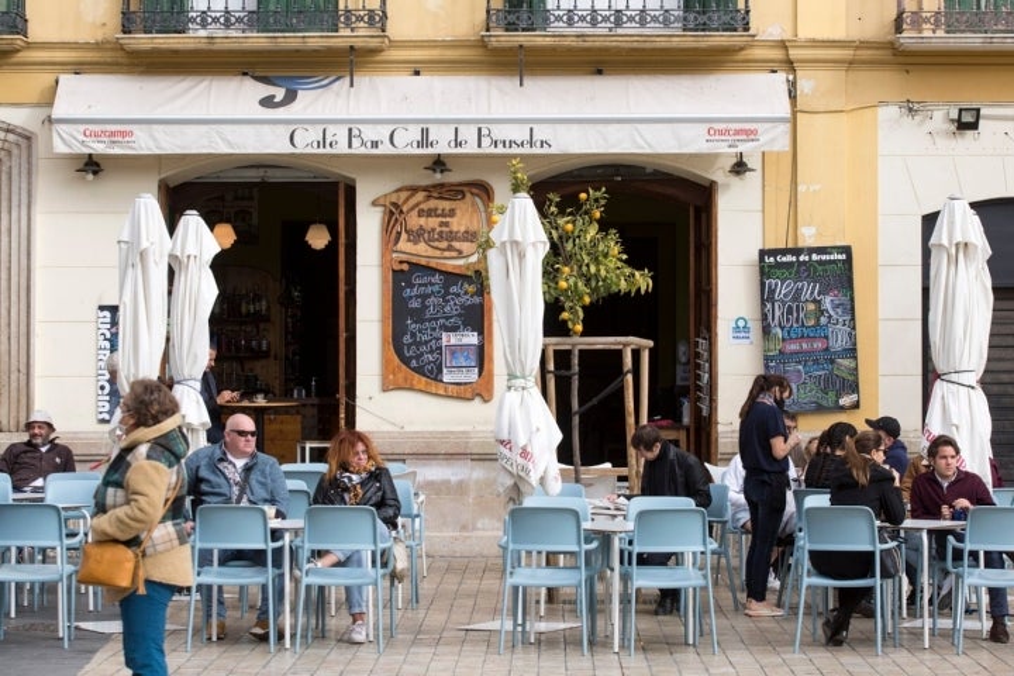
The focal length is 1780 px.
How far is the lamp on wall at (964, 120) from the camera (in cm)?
1715.6
